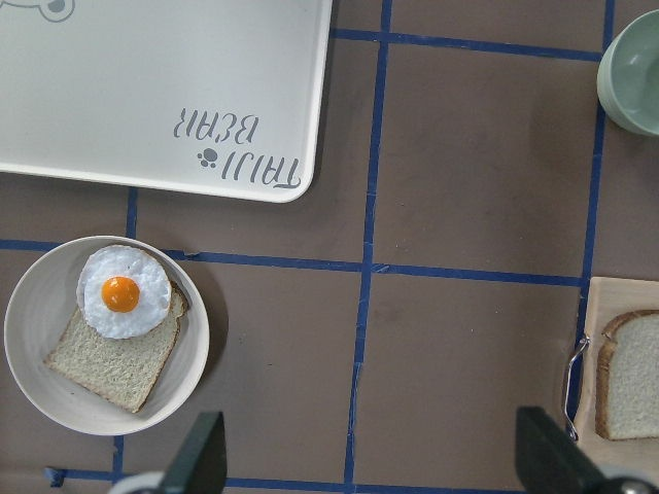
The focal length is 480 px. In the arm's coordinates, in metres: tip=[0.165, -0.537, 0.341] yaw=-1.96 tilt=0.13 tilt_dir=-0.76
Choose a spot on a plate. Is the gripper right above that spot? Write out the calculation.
Plate: pixel (31, 319)
Where the gripper would land: (329, 306)
Error right in the image ≈ -0.297 m
Error up in the image ≈ -0.005 m
Image right, in the arm's axes = (cos(yaw), sin(yaw)) = (cos(-1.96), sin(-1.96)) = (-0.379, -0.925)
Image up, in the arm's axes = (-sin(yaw), cos(yaw)) = (0.925, -0.379)
Move = error right × image right + error up × image up = -0.297 × (-0.379, -0.925) + (-0.005) × (0.925, -0.379) = (0.108, 0.277) m
New position = tip + move = (0.165, -0.537) + (0.108, 0.277) = (0.273, -0.260) m
Length of the move = √(0.108² + 0.277²) = 0.297 m
Lined up (within 0.02 m)? 0.297 ≥ 0.02, so no
